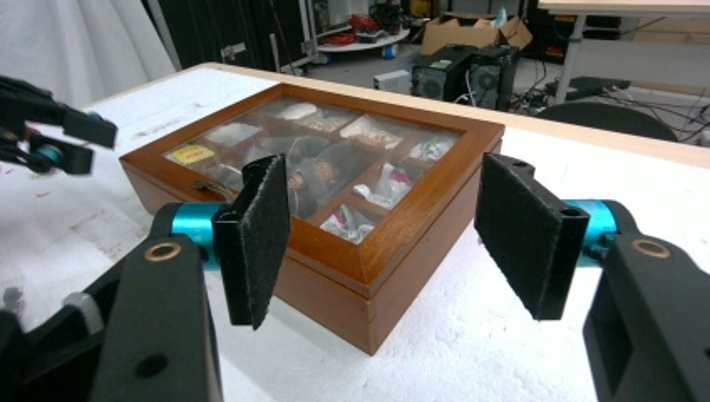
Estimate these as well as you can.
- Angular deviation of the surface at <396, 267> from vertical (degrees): 6 degrees
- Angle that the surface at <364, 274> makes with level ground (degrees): 1 degree
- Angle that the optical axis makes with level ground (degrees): 37 degrees
